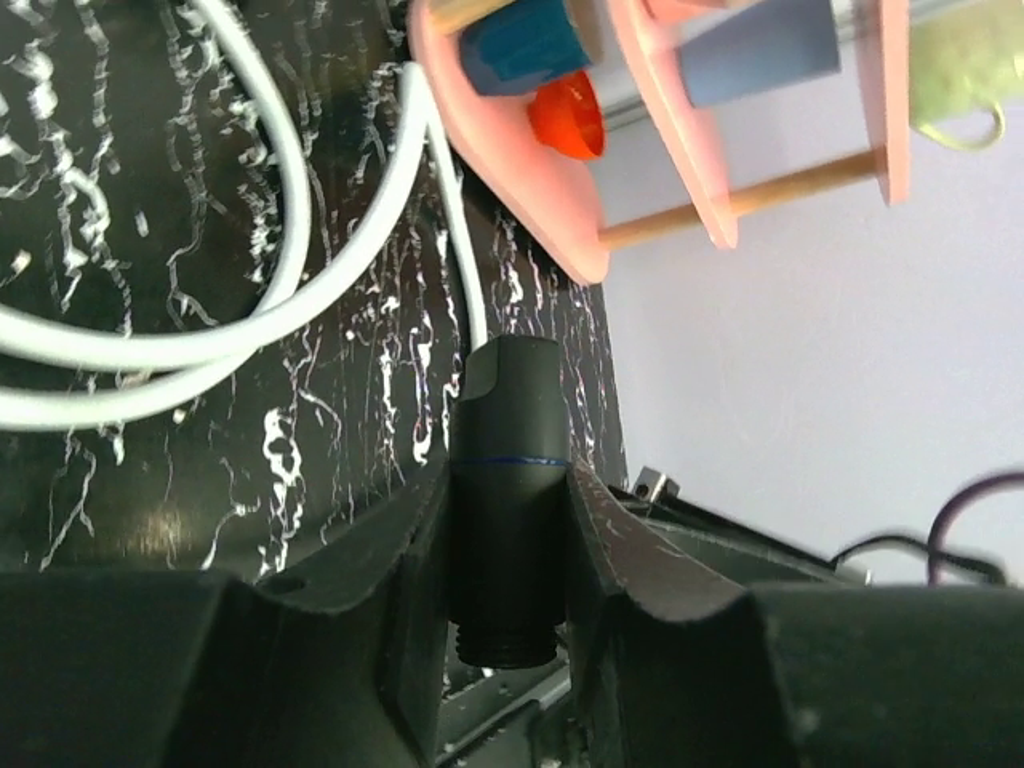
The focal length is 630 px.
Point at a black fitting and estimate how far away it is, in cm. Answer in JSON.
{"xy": [509, 428], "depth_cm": 12.2}
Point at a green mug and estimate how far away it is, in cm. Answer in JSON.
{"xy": [965, 52], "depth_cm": 50.1}
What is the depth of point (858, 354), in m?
0.767
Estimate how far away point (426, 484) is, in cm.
12.4
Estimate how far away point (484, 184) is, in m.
0.619
